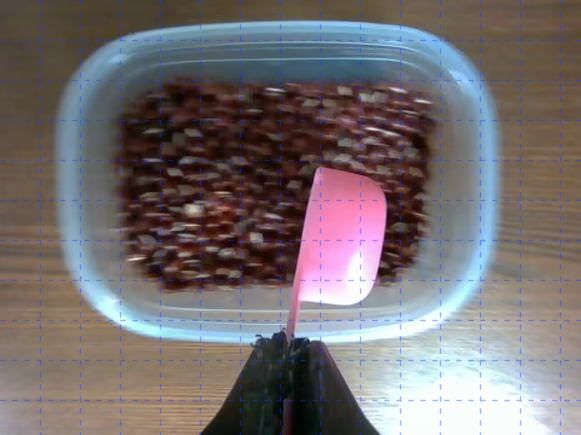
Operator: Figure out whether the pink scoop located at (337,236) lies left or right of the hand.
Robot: right
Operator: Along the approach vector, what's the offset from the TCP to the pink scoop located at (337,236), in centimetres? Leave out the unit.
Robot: 2.8
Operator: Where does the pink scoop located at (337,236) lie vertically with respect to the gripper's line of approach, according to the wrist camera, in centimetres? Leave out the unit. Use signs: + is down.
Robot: -1.9
